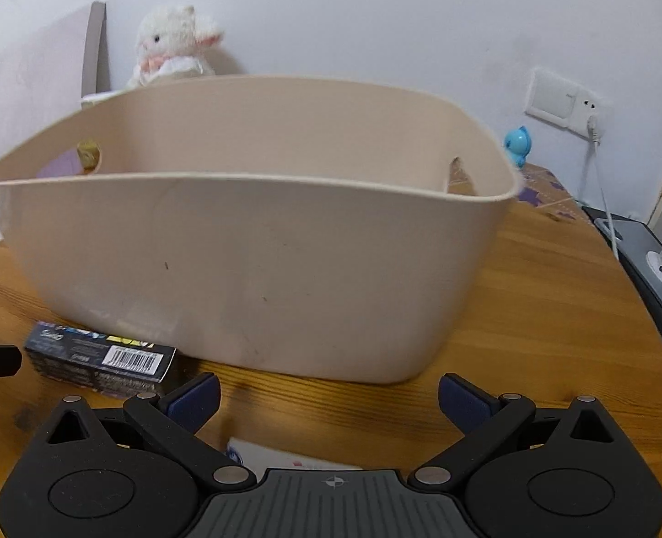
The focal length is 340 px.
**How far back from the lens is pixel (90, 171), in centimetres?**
about 23.5 cm

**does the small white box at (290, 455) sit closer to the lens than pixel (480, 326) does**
yep

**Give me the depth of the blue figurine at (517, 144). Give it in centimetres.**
about 44.1 cm

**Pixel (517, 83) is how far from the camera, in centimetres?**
about 44.2 cm

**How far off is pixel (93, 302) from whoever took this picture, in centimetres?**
about 14.6 cm

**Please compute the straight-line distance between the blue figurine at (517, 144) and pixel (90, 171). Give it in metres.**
about 0.540 m

